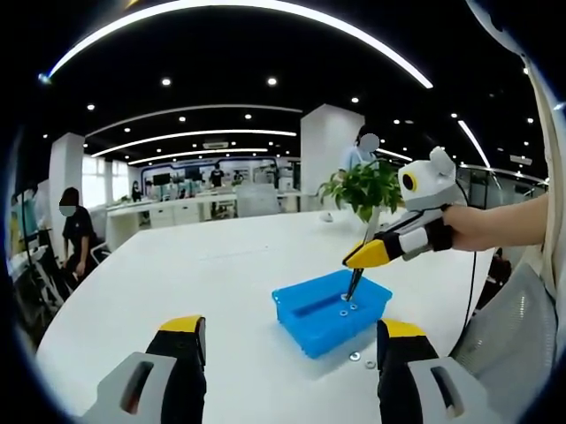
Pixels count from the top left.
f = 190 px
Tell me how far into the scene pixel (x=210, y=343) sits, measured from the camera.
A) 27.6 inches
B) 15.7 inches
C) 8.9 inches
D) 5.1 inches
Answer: C
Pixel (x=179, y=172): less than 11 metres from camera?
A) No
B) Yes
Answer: B
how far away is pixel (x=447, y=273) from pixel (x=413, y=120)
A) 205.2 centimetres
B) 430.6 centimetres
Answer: B
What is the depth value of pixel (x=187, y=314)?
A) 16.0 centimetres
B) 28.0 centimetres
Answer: B
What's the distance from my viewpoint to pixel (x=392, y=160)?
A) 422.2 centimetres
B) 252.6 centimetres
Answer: A
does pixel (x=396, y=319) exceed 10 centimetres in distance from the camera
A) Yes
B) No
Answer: A
